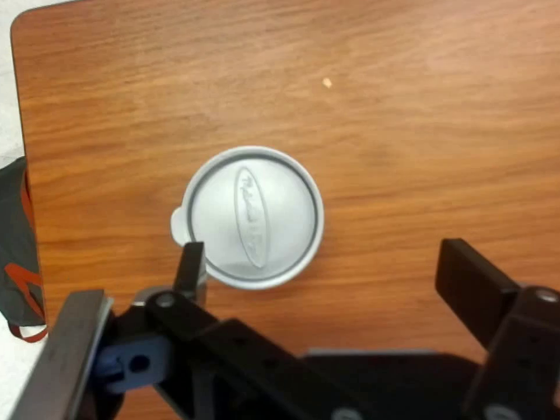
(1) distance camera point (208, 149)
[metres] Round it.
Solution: 0.25 m.
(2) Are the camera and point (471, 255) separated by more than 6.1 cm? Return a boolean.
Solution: True
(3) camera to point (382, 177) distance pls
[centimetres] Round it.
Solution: 25 cm.
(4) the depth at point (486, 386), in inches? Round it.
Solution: 3 in.
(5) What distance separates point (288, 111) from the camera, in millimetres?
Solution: 247 mm.
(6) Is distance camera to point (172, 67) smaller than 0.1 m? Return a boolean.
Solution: False
